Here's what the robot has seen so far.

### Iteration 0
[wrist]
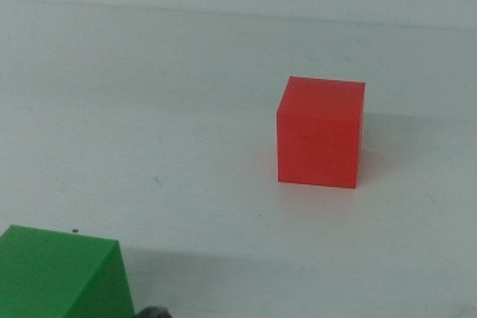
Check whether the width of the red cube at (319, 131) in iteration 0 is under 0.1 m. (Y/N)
Y

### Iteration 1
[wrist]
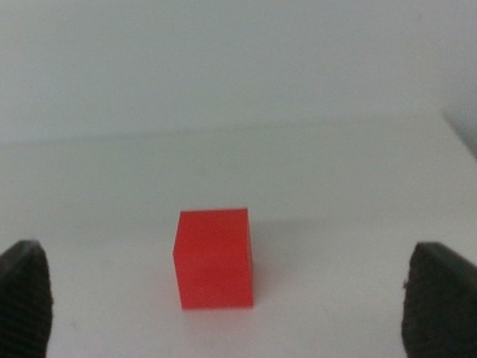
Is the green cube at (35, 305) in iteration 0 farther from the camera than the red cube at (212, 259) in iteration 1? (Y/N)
N
